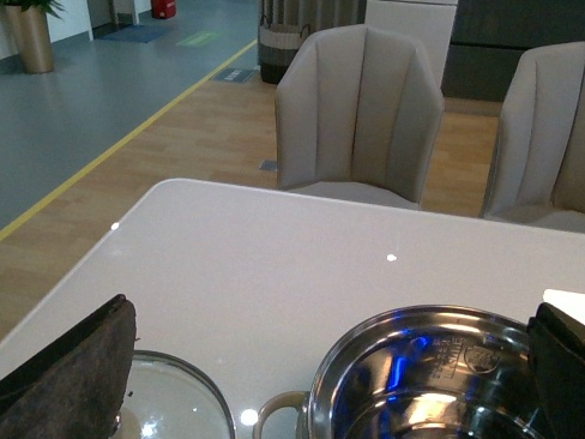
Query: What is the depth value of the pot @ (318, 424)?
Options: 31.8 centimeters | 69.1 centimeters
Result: 31.8 centimeters
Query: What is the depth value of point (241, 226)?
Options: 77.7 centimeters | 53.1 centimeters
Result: 77.7 centimeters
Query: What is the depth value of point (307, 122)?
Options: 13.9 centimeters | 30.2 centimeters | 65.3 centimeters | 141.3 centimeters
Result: 141.3 centimeters
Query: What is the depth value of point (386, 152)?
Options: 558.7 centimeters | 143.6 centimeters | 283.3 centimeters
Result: 143.6 centimeters
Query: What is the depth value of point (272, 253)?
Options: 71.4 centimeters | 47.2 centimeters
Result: 71.4 centimeters
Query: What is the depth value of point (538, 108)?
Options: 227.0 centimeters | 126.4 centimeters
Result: 126.4 centimeters
